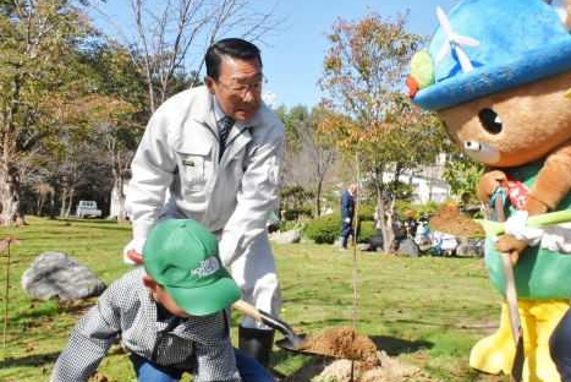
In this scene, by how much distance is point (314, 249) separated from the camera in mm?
17643

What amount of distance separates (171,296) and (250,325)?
4.68 feet

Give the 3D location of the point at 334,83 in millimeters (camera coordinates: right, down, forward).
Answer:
(1345, -2907, 17099)

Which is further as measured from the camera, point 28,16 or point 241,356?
point 28,16

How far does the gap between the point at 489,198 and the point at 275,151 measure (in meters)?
1.56

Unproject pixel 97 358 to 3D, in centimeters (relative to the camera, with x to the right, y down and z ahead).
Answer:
(-78, 69, 261)

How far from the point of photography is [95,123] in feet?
82.0

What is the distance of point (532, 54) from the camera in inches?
149

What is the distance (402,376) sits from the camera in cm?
431

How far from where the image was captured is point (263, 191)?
145 inches

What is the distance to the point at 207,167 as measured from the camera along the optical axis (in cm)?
361

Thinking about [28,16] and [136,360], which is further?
[28,16]

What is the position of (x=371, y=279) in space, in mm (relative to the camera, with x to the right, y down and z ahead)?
(1496, 1548, 10755)

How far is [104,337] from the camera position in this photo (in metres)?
2.64

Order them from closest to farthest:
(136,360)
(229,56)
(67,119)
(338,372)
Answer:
(136,360) < (229,56) < (338,372) < (67,119)

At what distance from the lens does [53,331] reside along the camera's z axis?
630 cm

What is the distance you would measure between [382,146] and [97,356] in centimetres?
1350

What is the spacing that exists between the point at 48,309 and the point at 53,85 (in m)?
18.2

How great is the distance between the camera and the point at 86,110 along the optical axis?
2331 centimetres

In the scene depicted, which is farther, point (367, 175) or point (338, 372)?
point (367, 175)

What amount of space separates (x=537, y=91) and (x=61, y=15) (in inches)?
905

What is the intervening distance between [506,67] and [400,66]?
13077mm

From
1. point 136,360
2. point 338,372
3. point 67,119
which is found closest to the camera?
point 136,360
